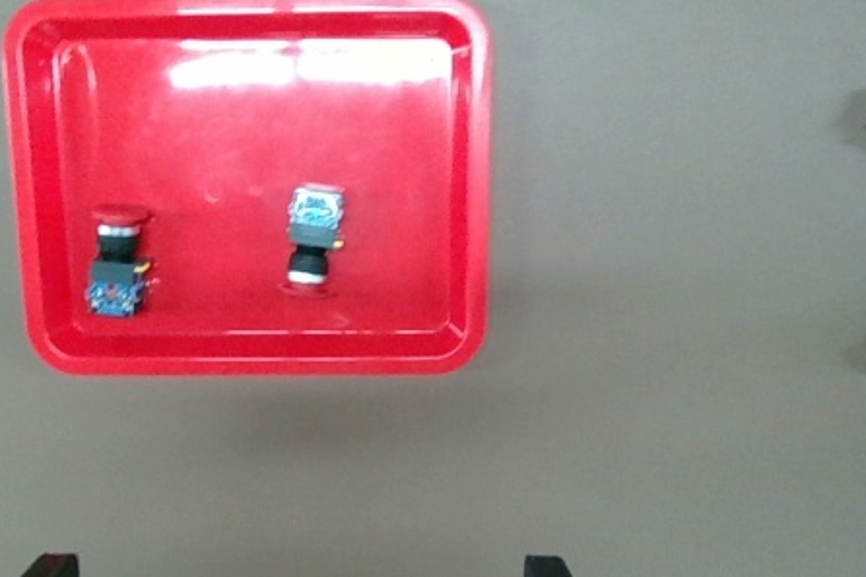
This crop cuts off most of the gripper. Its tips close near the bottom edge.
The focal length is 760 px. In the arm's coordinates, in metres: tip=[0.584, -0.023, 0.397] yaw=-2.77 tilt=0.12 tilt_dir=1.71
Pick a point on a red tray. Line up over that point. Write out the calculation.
Red tray: at (230, 127)
Going straight down, the gripper lands at: (352, 259)
Gap right in the image ≈ -0.087 m
Gap up in the image ≈ 0.098 m
Image right, in the arm's axes = (cos(yaw), sin(yaw)) = (cos(-2.77), sin(-2.77)) = (-0.932, -0.363)
Image up, in the arm's axes = (-sin(yaw), cos(yaw)) = (0.363, -0.932)
Move = gap right × image right + gap up × image up = -0.087 × (-0.932, -0.363) + 0.098 × (0.363, -0.932) = (0.117, -0.060) m
Target = tip + move = (0.584, -0.023) + (0.117, -0.060) = (0.701, -0.083) m
Distance to move = √(0.117² + (-0.060)²) = 0.131 m
Lined up to begin with (within 0.02 m)? 0.131 ≥ 0.02, so no
